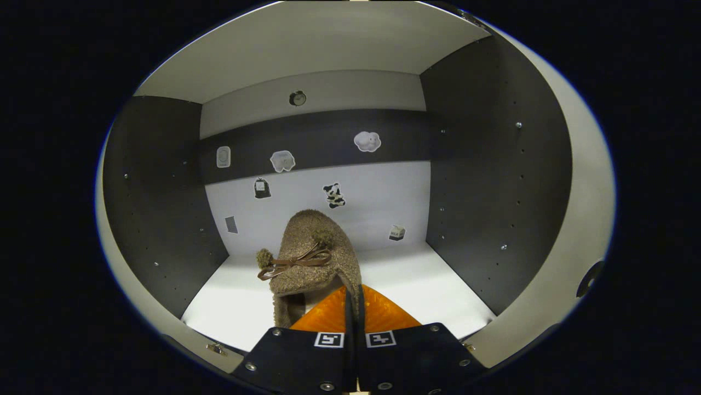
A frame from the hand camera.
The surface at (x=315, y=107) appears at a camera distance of 0.299 metres.
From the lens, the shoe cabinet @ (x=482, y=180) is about 0.194 metres away.
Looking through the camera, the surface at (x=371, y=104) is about 0.305 metres away.
